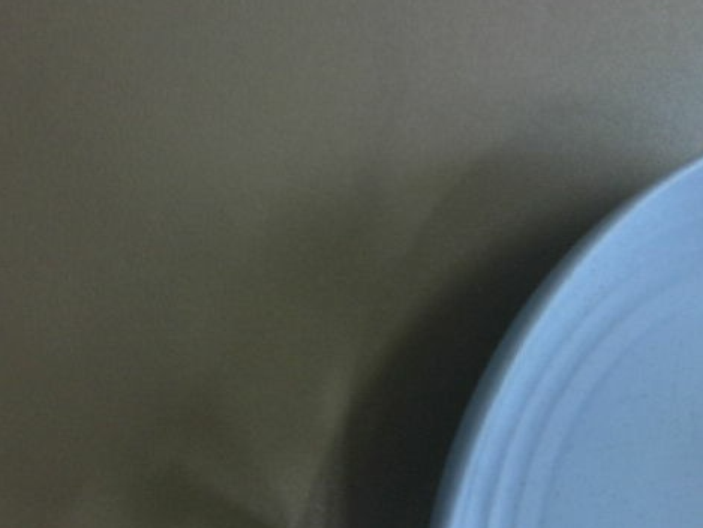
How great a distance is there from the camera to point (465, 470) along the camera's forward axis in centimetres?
15.5

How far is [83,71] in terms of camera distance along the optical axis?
0.455 feet

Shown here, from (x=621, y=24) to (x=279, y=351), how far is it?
0.124 metres

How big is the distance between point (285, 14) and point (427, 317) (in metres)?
0.077

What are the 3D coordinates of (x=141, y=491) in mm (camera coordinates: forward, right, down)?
(149, -44, 47)

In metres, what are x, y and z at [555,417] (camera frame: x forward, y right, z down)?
(0.174, 0.051, 0.039)

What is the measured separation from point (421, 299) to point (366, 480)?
4.4 cm

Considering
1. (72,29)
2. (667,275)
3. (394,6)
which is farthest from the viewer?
(667,275)

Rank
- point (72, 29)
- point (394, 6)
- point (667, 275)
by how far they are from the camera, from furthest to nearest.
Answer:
point (667, 275), point (394, 6), point (72, 29)

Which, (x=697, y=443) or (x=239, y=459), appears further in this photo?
(x=697, y=443)

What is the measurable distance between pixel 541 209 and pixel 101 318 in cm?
10.8

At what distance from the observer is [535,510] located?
0.176 metres

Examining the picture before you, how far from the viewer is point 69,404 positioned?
143 millimetres

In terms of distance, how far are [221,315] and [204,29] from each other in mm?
61

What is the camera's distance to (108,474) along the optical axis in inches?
5.77

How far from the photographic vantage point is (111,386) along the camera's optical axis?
145 millimetres

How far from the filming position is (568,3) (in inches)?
6.93

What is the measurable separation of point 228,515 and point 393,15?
0.118 m

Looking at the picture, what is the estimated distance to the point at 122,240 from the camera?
0.472ft

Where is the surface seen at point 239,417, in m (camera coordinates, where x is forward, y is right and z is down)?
(0.155, -0.024, 0.033)

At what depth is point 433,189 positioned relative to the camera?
0.545 feet

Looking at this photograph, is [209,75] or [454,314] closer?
[209,75]

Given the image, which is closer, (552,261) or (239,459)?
(239,459)
